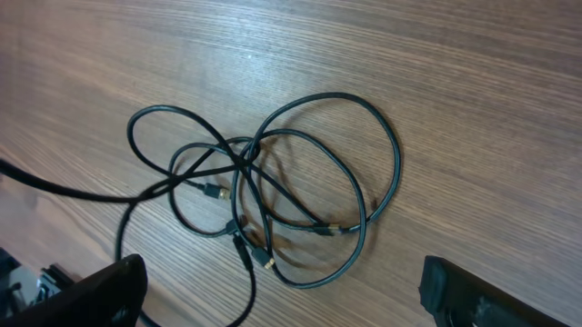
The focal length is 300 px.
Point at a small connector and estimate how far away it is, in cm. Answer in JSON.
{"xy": [261, 255], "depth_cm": 33.7}
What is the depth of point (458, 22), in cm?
24.0
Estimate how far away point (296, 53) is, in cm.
30.1
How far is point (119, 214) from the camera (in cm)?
44.8
